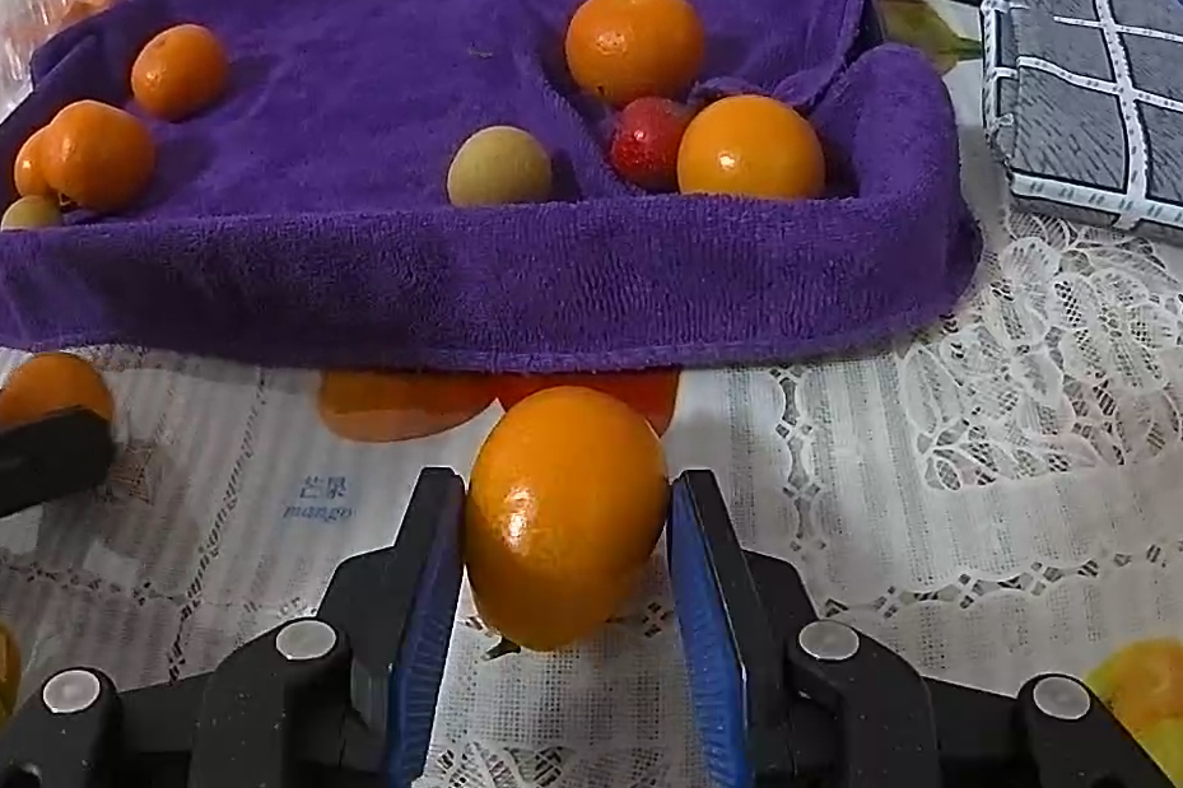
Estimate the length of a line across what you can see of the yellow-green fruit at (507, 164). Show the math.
Physical size ~ 2.5 cm
Opposite edges: (450, 167), (550, 163)
Apparent size = sqrt((550 - 450)**2 + (167 - 163)**2) = 100 px
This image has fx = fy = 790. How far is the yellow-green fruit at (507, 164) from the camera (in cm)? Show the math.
Distance from the camera = focal length * physical size / apparent size = 790 * 2.5 / 100 = 19.8 cm
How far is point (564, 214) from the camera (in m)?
0.146
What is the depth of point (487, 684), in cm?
12.2
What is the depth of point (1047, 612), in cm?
10.7
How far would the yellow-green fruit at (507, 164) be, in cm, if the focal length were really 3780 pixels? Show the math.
Distance from the camera = focal length * physical size / apparent size = 3780 * 2.5 / 100 = 94.5 cm
